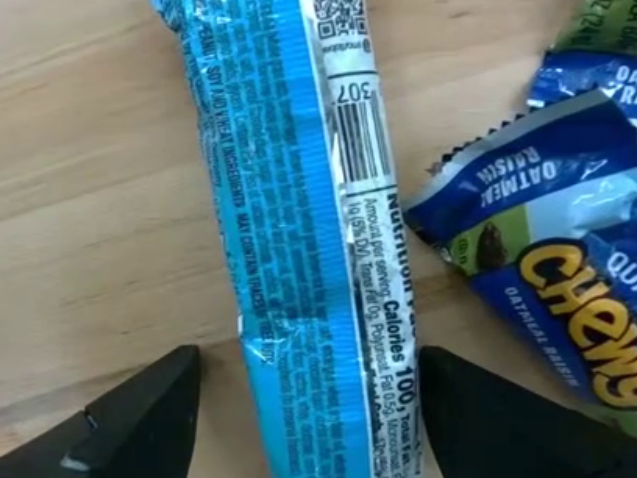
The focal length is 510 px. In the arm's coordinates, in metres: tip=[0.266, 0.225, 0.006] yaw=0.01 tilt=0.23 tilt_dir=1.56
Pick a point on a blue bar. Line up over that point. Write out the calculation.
Blue bar: pixel (305, 261)
Going straight down, the gripper lands at: (310, 367)
Gap right in the image ≈ -0.003 m
Gap up in the image ≈ 0.025 m
Image right, in the arm's axes = (cos(yaw), sin(yaw)) = (cos(0.01), sin(0.01)) = (1.000, 0.010)
Image up, in the arm's axes = (-sin(yaw), cos(yaw)) = (-0.010, 1.000)
Move = gap right × image right + gap up × image up = -0.003 × (1.000, 0.010) + 0.025 × (-0.010, 1.000) = (-0.003, 0.025) m
Target = tip + move = (0.266, 0.225) + (-0.003, 0.025) = (0.263, 0.250) m
Length of the move = √((-0.003)² + 0.025²) = 0.025 m
Already lined up (within 0.02 m)? 0.025 ≥ 0.02, so no
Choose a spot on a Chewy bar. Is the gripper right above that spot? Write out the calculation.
Chewy bar: pixel (556, 291)
Going straight down, the gripper lands at: (310, 367)
Gap right in the image ≈ 0.039 m
Gap up in the image ≈ 0.021 m
Image right, in the arm's axes = (cos(yaw), sin(yaw)) = (cos(0.01), sin(0.01)) = (1.000, 0.010)
Image up, in the arm's axes = (-sin(yaw), cos(yaw)) = (-0.010, 1.000)
Move = gap right × image right + gap up × image up = 0.039 × (1.000, 0.010) + 0.021 × (-0.010, 1.000) = (0.039, 0.021) m
Target = tip + move = (0.266, 0.225) + (0.039, 0.021) = (0.305, 0.246) m
Length of the move = √(0.039² + 0.021²) = 0.044 m
Lined up (within 0.02 m)? 0.044 ≥ 0.02, so no
